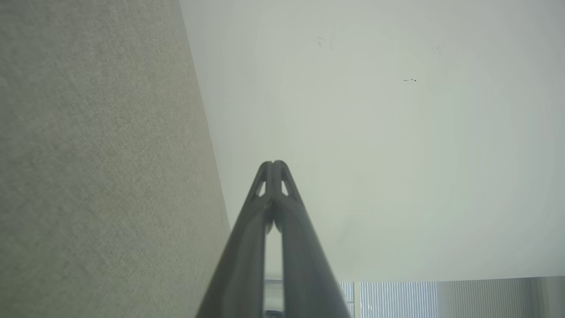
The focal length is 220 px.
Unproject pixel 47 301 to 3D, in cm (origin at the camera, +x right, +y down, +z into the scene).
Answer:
(-14.7, 9.5, 12.4)

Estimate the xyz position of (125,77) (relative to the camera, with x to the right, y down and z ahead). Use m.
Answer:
(-0.137, -0.066, 0.186)

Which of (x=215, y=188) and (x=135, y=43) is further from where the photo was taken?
(x=215, y=188)

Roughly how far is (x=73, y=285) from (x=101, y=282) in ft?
0.082

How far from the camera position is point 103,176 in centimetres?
16.5

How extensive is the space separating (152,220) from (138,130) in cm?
9.7

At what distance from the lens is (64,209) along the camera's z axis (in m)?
0.135

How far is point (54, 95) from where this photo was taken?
0.127 m

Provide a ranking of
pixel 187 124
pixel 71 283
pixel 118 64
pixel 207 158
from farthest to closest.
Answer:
1. pixel 207 158
2. pixel 187 124
3. pixel 118 64
4. pixel 71 283

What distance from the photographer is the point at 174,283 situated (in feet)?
0.897

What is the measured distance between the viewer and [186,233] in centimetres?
30.6

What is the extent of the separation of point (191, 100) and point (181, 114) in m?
0.043

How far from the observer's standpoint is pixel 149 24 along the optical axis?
0.219m

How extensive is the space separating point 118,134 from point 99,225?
0.074 m

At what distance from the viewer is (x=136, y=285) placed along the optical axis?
204 mm

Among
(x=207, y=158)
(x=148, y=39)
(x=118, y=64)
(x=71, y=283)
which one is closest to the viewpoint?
(x=71, y=283)

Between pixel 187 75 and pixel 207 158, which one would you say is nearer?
pixel 187 75

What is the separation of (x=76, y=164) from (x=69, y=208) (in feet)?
0.099

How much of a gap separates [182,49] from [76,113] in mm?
192

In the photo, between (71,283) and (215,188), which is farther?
(215,188)

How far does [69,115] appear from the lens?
0.137 metres

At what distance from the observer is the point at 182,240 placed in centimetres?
29.6

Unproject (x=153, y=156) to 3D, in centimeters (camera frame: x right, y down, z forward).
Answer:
(-13.6, 0.5, 22.8)
